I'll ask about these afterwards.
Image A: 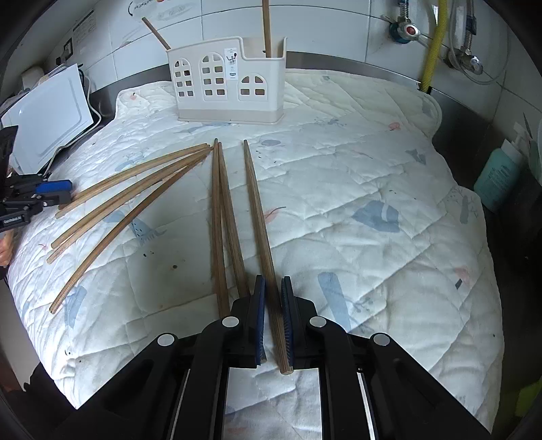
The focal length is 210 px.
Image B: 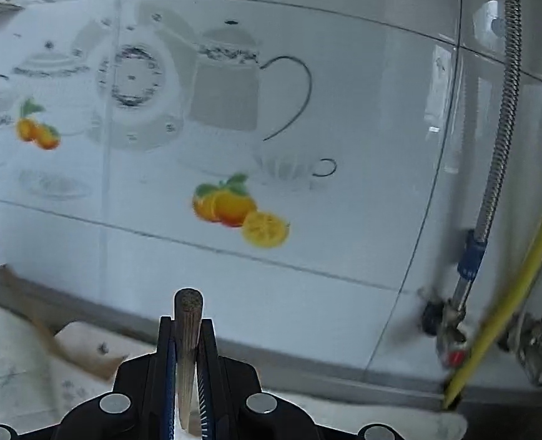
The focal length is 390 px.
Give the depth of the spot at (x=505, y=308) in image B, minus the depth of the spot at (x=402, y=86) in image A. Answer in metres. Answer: 0.117 meters
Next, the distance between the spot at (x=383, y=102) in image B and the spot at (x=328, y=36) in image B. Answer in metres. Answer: 0.076 meters
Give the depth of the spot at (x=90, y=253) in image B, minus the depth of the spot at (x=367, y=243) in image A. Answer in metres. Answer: 0.263 meters
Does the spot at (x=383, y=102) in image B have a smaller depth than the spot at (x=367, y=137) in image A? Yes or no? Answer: no
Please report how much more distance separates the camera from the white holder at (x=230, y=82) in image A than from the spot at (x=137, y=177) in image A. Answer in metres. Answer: 0.036 meters
